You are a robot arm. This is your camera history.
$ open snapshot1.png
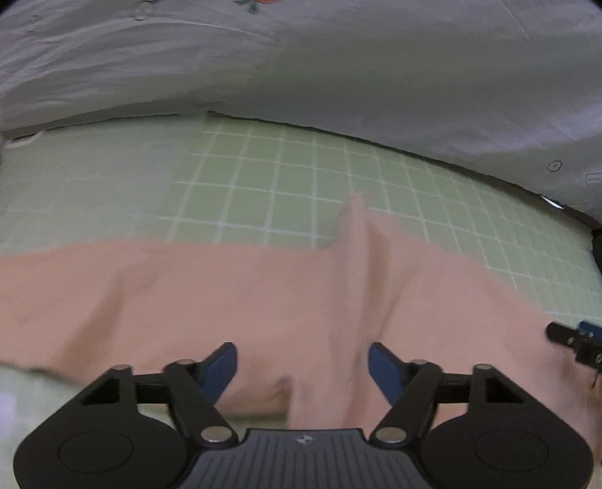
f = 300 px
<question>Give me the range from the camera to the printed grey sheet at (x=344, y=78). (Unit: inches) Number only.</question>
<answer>11.4</answer>
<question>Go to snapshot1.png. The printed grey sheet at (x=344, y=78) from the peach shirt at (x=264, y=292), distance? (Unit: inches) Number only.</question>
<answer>9.7</answer>
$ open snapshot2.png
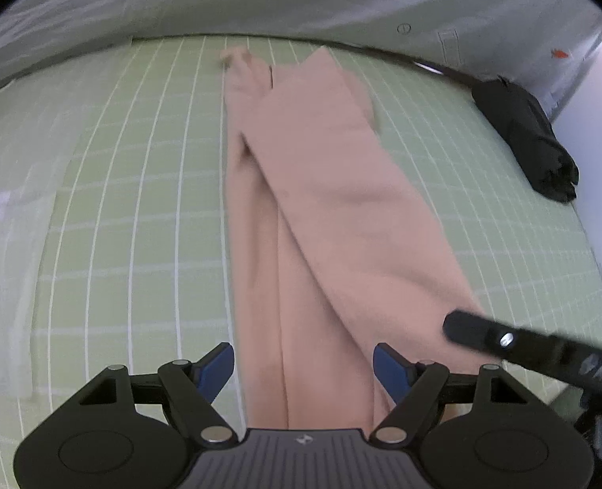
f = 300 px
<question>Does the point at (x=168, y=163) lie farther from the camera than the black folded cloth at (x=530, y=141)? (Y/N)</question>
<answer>N</answer>
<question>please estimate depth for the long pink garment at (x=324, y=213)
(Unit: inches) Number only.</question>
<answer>9.7</answer>
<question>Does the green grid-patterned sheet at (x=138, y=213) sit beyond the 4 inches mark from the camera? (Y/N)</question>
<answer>Y</answer>
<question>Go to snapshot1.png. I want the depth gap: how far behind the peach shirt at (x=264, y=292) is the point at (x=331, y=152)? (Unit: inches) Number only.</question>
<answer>5.2</answer>
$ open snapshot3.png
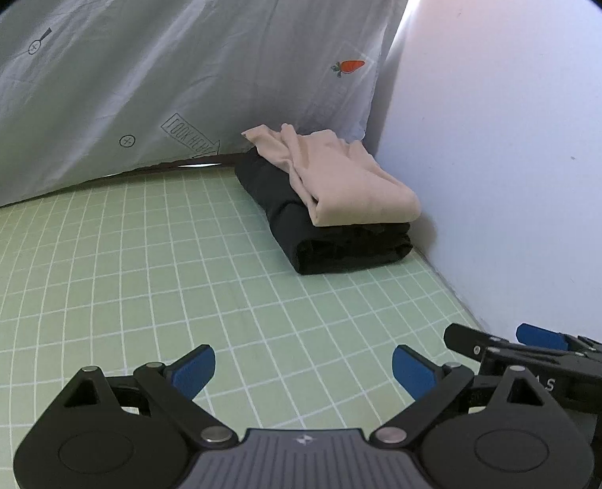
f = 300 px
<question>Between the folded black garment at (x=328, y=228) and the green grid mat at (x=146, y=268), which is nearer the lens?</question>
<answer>green grid mat</answer>
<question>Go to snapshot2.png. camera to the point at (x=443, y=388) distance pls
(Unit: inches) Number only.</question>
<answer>3.1</answer>
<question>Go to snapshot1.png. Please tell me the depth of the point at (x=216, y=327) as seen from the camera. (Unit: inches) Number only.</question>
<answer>6.8</answer>
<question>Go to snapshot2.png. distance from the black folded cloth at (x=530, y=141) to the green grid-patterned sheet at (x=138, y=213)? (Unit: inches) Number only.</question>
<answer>24.3</answer>
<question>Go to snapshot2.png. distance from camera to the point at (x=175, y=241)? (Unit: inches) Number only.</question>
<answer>8.8</answer>
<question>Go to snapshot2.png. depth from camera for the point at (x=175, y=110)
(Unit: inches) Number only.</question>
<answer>11.8</answer>
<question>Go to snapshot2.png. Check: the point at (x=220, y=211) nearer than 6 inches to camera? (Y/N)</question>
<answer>N</answer>
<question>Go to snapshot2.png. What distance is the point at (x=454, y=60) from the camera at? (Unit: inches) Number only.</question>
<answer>19.5</answer>
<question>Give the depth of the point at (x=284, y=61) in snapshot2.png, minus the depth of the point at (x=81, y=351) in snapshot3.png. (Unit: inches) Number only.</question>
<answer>8.0</answer>
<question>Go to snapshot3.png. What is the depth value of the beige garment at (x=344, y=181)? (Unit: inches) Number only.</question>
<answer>14.5</answer>
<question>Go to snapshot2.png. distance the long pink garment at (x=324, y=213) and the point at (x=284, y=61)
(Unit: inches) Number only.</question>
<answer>12.3</answer>
